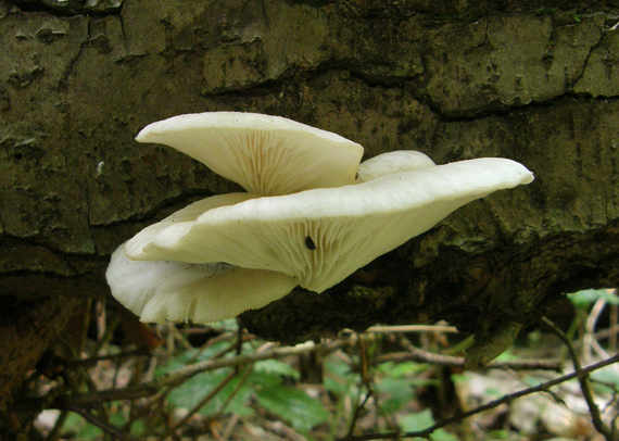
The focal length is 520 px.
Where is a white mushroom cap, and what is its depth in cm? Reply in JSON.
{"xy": [330, 221], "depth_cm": 13.9}
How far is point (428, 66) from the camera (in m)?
0.19
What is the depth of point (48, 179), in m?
0.20
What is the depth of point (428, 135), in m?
0.19
